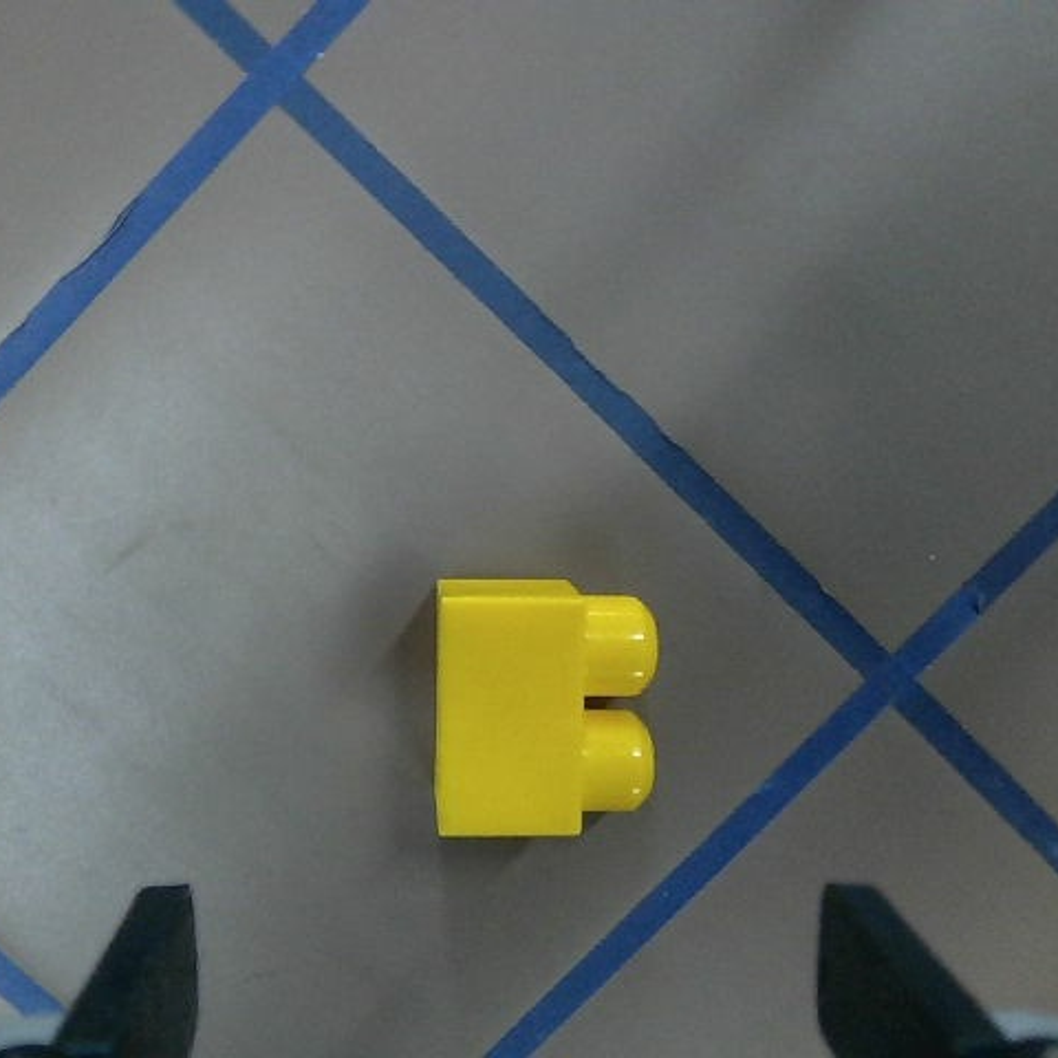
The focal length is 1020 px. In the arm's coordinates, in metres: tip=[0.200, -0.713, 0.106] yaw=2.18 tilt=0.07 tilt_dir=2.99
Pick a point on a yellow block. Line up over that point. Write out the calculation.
Yellow block: at (530, 759)
Where the gripper would land: (468, 735)
Offset right in the picture ≈ 0.016 m
Offset up in the picture ≈ -0.006 m
Picture right, in the arm's axes = (cos(yaw), sin(yaw)) = (cos(2.18), sin(2.18)) = (-0.572, 0.820)
Picture up, in the arm's axes = (-sin(yaw), cos(yaw)) = (-0.820, -0.572)
Move = offset right × picture right + offset up × picture up = 0.016 × (-0.572, 0.820) + (-0.006) × (-0.820, -0.572) = (-0.004, 0.017) m
New position = tip + move = (0.200, -0.713) + (-0.004, 0.017) = (0.196, -0.696) m
Distance to move = √((-0.004)² + 0.017²) = 0.017 m
Already lined up (within 0.02 m)? 0.017 < 0.02, so yes
